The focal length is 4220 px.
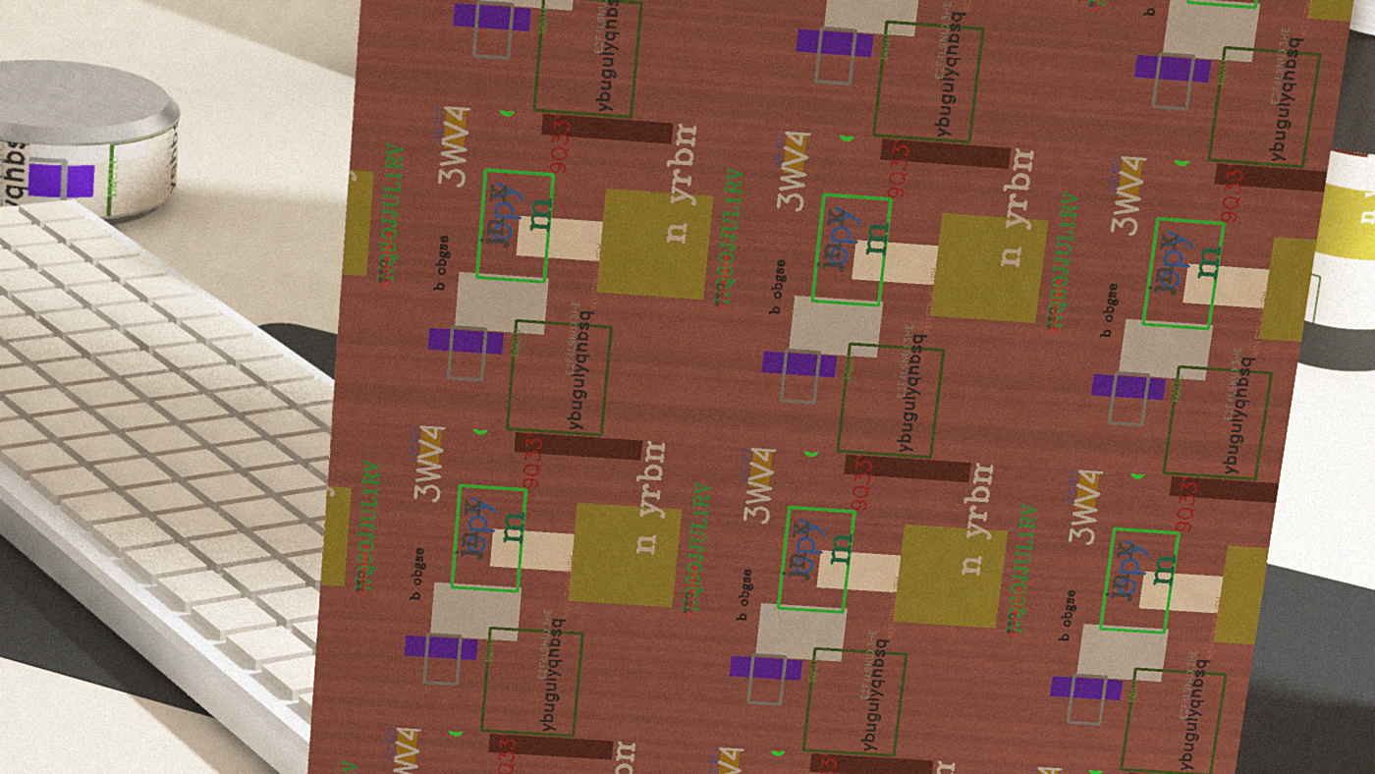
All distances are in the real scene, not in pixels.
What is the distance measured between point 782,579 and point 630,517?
0.113 feet

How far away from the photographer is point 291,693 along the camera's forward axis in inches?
40.80

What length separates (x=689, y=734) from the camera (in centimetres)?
87.5

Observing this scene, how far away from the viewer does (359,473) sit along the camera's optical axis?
2.791 ft

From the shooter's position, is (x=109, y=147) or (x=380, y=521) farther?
(x=109, y=147)

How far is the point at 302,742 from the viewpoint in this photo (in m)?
1.017

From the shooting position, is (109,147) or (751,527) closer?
(751,527)

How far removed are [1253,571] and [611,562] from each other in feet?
0.435

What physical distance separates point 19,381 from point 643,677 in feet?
1.292

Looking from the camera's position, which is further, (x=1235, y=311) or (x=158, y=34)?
(x=158, y=34)

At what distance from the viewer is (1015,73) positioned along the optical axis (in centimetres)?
82.9

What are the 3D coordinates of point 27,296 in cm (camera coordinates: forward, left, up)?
(128.1, 20.1, 2.8)

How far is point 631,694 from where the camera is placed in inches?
34.31

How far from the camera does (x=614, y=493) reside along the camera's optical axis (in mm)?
855

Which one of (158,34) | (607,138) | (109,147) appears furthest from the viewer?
(158,34)

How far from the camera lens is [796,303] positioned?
84.3 centimetres

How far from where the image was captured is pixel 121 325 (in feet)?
4.151

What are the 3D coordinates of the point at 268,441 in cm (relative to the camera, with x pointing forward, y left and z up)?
(119.4, 11.9, -1.5)

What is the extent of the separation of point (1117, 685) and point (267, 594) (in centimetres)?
28.9

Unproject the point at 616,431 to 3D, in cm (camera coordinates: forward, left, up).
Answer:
(85.1, 1.4, -0.9)

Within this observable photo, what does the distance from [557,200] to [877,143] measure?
64 millimetres

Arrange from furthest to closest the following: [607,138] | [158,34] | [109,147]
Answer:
1. [158,34]
2. [109,147]
3. [607,138]

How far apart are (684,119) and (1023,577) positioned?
0.122 meters
